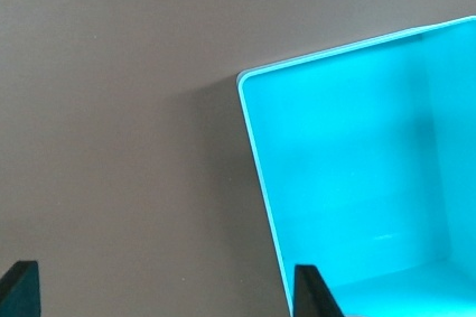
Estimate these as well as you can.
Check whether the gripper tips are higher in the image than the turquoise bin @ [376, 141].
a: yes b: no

b

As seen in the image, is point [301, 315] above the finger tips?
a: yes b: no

b

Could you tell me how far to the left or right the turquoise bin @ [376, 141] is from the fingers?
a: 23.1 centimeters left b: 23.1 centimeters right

b

